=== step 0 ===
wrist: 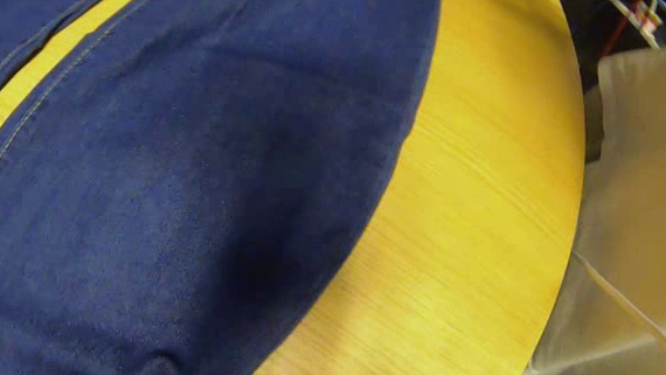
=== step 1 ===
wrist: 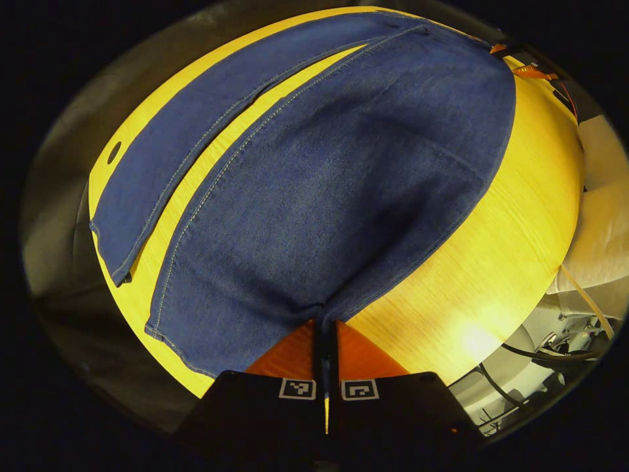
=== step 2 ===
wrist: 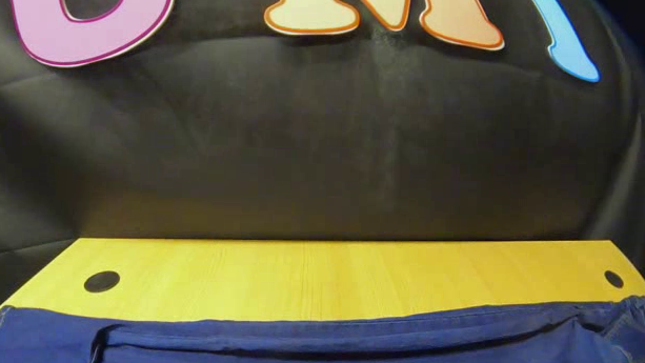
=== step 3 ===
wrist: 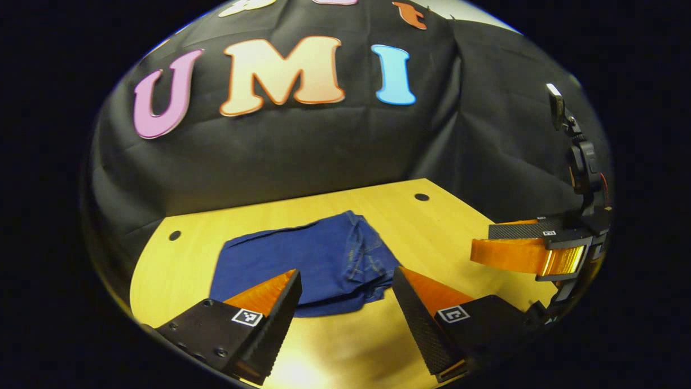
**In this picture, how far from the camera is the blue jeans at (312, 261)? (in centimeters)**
Approximately 30.4 cm.

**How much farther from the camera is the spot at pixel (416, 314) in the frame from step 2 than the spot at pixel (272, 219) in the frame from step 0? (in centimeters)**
21.4 cm.

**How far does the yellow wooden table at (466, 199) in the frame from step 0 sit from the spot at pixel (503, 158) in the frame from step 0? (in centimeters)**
Approximately 4.1 cm.

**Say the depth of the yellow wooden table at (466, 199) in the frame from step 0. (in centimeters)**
Approximately 16.0 cm.

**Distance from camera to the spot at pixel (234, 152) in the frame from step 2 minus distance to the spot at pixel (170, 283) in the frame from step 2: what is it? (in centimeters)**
Approximately 5.8 cm.

